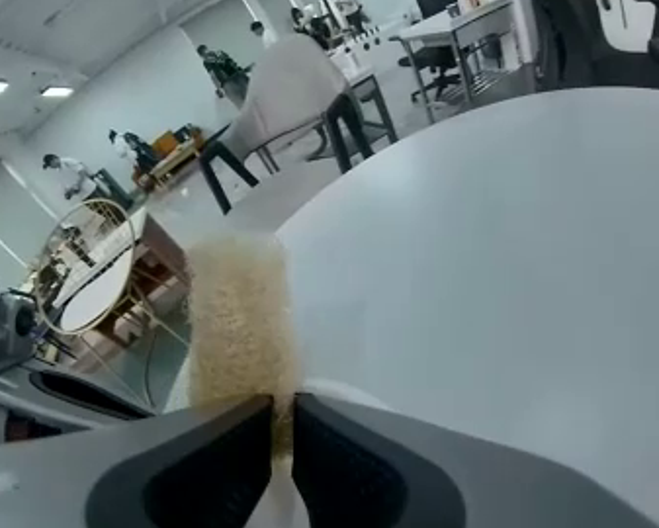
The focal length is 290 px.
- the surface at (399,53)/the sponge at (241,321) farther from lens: the surface at (399,53)
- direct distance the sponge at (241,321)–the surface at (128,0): 5169 mm
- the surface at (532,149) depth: 191 mm
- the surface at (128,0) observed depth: 2659 mm
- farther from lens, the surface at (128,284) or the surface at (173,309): the surface at (173,309)
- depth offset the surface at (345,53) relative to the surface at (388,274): 1133 mm
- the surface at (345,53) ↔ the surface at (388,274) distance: 1552 mm
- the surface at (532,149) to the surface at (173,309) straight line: 1856 mm
